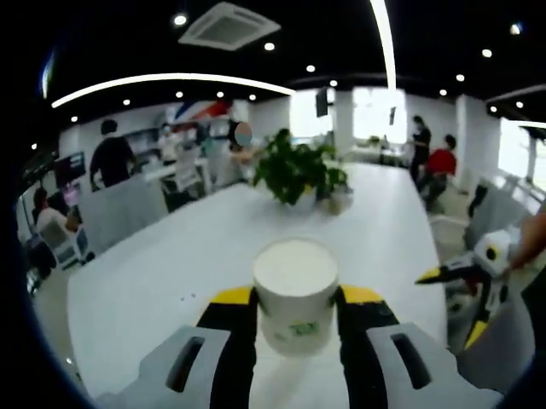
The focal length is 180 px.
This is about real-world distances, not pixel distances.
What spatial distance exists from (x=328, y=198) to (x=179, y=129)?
5.051m

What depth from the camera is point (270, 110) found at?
18.486ft

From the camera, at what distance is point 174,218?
78.7cm

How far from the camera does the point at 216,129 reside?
482.7cm

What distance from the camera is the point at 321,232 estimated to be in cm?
63.6

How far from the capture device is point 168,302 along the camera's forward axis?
0.340 metres

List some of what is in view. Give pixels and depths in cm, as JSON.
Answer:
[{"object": "upside-down paper cup", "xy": [295, 290], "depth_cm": 8.4}, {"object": "white bench", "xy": [171, 264], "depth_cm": 47.8}]

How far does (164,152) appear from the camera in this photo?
3030 millimetres

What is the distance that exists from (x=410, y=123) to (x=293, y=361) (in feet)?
18.129

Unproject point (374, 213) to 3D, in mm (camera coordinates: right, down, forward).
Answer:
(366, 17, 742)

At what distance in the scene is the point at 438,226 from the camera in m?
1.010

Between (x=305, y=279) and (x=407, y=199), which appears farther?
(x=407, y=199)

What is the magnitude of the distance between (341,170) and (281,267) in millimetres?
693

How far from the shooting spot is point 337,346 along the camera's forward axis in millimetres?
261

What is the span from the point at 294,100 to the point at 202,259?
5939mm

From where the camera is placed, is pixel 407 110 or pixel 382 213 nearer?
pixel 382 213

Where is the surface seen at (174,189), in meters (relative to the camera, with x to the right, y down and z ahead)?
(-1.709, -0.292, 2.251)

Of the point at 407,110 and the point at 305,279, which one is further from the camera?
the point at 407,110
